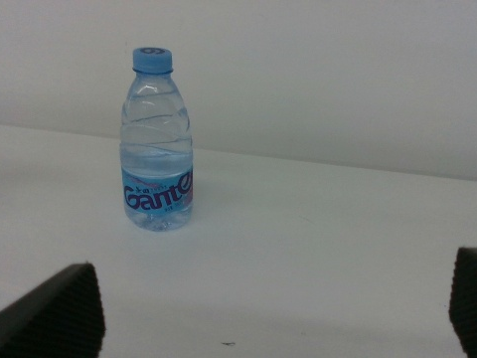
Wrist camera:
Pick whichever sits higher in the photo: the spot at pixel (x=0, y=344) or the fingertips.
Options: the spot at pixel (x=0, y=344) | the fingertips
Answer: the fingertips
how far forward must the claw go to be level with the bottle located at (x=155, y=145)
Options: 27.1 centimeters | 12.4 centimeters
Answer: 27.1 centimeters
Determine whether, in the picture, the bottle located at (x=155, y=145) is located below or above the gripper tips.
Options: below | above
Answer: above
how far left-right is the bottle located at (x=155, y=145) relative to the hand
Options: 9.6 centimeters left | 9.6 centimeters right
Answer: 9.6 centimeters left
